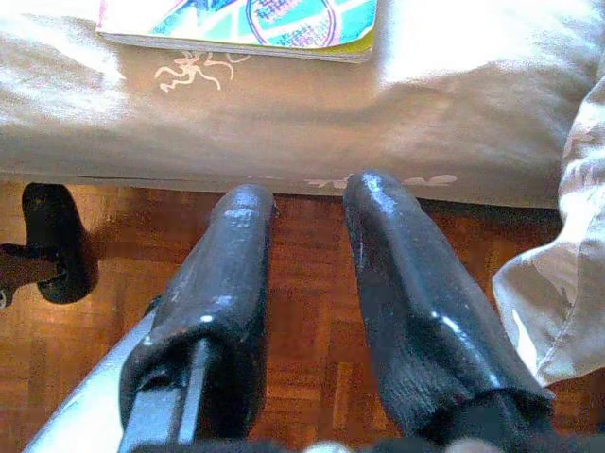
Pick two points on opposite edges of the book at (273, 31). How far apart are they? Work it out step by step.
Physical size ≈ 15.3 cm
Edges: (97, 31), (372, 31)
Size in the image = 372 − 97 = 275 px
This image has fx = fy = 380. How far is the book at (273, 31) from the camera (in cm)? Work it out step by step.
Depth = focal length × physical size / size in the image = 380 × 15.3 / 275 = 21.1 cm
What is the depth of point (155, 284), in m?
0.67
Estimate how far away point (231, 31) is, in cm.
20.8
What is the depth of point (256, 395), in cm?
6.6
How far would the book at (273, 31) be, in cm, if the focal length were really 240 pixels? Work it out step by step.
Depth = focal length × physical size / size in the image = 240 × 15.3 / 275 = 13.4 cm
